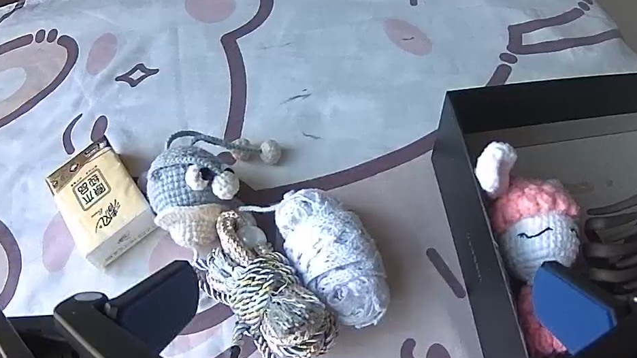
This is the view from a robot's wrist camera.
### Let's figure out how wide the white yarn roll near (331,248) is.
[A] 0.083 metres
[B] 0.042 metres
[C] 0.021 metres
B

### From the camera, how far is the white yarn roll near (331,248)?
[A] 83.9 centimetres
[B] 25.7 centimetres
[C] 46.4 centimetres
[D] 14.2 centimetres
B

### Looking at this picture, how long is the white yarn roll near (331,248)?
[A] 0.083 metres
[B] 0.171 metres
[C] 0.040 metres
A

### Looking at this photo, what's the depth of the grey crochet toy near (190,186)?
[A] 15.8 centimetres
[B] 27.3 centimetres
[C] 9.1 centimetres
B

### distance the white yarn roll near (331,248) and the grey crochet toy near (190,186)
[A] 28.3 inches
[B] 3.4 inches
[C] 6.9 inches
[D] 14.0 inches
B

